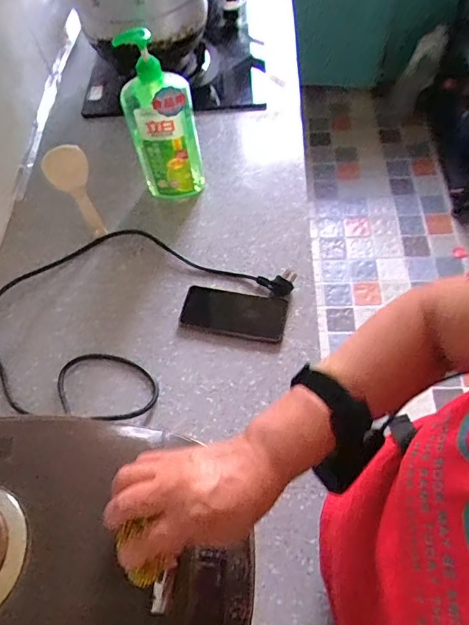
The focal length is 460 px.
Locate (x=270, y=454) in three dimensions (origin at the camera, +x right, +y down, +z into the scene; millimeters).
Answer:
(28, 113, 369)

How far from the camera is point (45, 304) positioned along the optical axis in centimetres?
77.5

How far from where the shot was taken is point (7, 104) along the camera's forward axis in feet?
2.908

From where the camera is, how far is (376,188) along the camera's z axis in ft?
5.896

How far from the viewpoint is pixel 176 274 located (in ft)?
2.589

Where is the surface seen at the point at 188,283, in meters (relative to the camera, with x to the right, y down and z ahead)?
(-0.076, -0.049, 0.770)

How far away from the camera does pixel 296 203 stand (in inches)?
33.62

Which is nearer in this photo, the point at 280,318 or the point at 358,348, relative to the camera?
the point at 358,348

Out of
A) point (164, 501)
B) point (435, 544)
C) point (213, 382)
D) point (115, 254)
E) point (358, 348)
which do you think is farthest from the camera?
point (115, 254)

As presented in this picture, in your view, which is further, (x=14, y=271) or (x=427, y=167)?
(x=427, y=167)

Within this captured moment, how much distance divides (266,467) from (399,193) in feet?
5.402

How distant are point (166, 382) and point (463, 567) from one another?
0.496m

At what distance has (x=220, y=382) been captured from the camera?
687mm

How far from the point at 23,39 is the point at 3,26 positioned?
3.33 inches

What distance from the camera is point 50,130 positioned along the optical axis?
993 mm

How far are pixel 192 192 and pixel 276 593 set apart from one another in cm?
65.7

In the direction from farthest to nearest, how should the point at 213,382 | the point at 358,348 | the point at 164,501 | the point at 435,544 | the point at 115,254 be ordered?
the point at 115,254 → the point at 213,382 → the point at 358,348 → the point at 164,501 → the point at 435,544

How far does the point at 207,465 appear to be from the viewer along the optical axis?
361 mm

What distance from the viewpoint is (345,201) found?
69.30 inches

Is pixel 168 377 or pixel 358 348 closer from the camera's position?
pixel 358 348

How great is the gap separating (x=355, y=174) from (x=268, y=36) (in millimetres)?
628

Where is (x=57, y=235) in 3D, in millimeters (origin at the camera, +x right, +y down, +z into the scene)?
(-320, -139, 836)

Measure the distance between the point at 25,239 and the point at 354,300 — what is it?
42.22 inches
